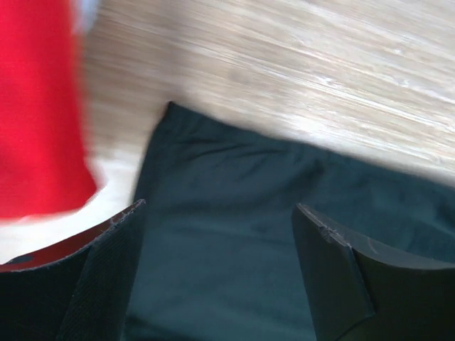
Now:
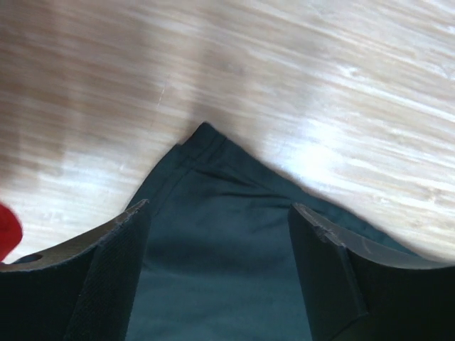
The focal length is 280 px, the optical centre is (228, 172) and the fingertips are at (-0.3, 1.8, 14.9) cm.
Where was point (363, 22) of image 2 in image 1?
[334, 46]
